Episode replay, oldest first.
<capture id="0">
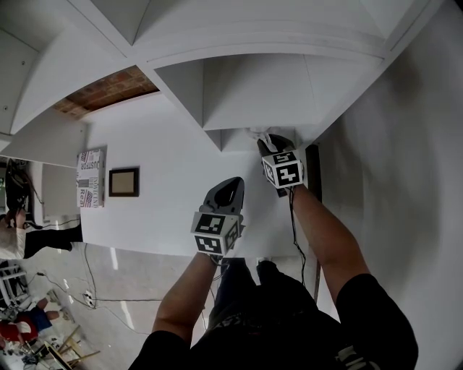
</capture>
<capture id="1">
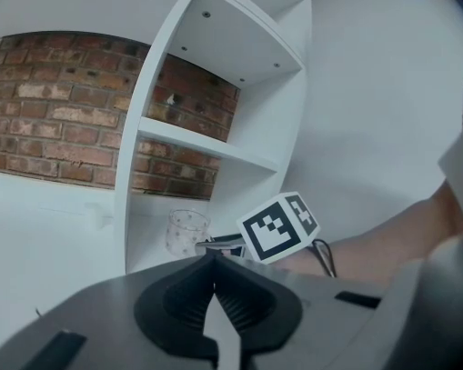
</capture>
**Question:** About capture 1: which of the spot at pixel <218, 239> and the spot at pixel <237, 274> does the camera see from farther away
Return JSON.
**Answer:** {"value": "spot at pixel <218, 239>"}

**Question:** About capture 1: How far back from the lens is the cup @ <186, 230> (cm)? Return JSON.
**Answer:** {"value_cm": 24.9}

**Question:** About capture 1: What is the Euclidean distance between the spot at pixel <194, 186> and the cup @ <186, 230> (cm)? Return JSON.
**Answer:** {"value_cm": 29.6}

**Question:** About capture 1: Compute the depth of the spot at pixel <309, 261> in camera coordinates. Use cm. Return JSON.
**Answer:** {"value_cm": 16.5}

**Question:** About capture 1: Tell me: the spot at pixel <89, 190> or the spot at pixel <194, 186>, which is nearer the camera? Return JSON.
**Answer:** {"value": "spot at pixel <89, 190>"}

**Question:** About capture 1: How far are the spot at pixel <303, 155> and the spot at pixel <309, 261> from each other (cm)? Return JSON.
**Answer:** {"value_cm": 54.5}

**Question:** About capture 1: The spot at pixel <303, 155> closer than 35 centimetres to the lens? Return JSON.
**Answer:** {"value": false}

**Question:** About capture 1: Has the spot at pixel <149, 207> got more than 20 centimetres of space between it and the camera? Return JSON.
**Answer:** {"value": true}

